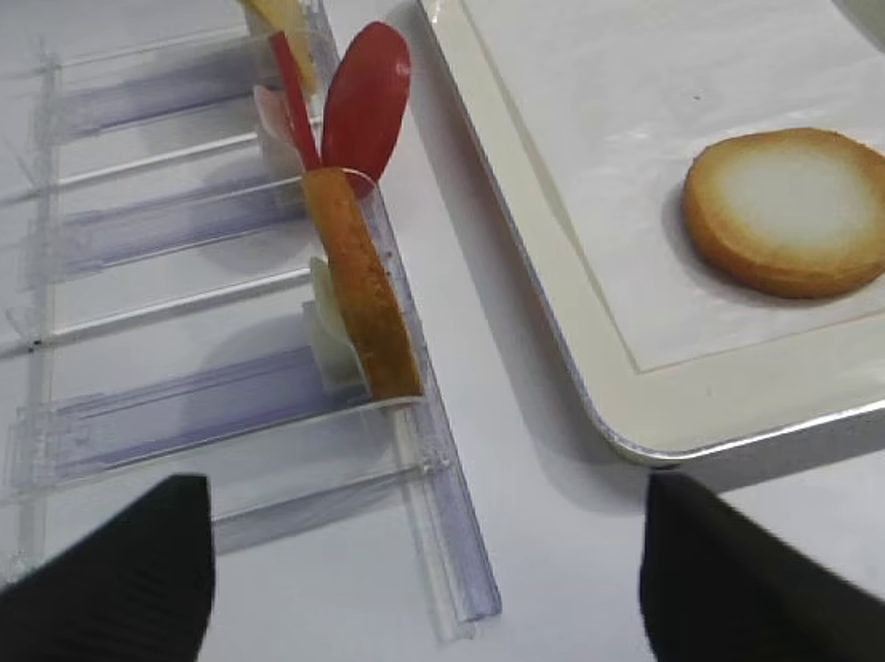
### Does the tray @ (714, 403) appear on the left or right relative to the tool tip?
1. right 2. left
1

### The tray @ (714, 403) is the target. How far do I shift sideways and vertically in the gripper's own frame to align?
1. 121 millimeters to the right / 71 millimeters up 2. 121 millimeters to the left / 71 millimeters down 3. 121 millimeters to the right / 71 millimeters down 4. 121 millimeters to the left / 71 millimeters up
3

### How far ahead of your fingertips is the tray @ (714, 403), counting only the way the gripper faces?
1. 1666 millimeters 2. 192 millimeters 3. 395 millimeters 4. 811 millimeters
2

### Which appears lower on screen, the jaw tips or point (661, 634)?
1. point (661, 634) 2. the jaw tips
1

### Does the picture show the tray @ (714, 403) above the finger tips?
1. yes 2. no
1

